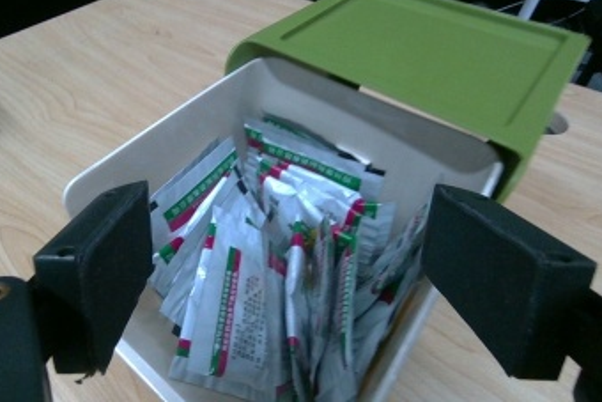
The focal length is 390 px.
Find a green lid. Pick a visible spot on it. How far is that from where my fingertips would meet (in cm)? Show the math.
Where the fingertips would meet: pixel (279, 218), depth: about 11.2 cm
Green lid: pixel (477, 66), depth: about 19.2 cm
Forward = object depth - fingertip depth = 19.2 - 11.2 = 8.0 cm
Right of the fingertips: about 10.6 cm
Down from the fingertips: about -7.1 cm
Straight-line distance = sqrt(forward^2 + right^2 + down^2) = sqrt(8.0^2 + 10.6^2 + (-7.1)^2) = 15.1 cm
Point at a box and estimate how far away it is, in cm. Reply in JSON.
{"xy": [298, 68], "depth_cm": 20.0}
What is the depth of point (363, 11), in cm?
23.4
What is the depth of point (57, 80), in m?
0.405
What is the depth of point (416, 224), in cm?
18.5
